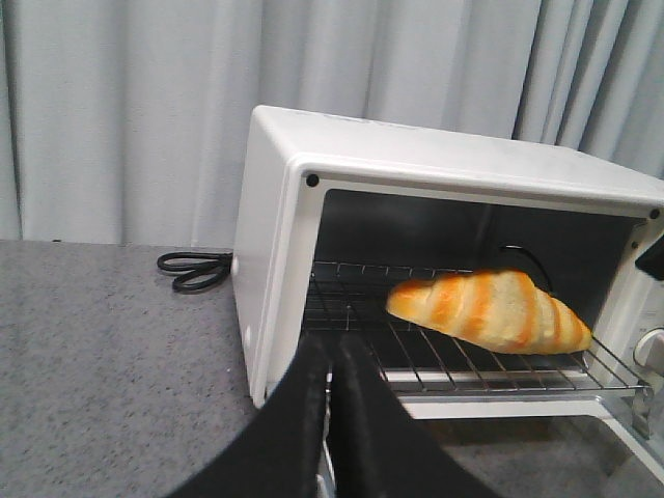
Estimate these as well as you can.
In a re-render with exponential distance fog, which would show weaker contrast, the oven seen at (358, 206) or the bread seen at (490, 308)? The oven.
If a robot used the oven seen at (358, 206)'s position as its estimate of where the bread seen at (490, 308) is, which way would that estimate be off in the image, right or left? Left.
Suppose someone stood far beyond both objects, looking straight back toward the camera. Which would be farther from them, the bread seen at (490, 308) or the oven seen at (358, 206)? The bread.
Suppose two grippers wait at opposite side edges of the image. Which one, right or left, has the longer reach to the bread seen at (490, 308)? Left.
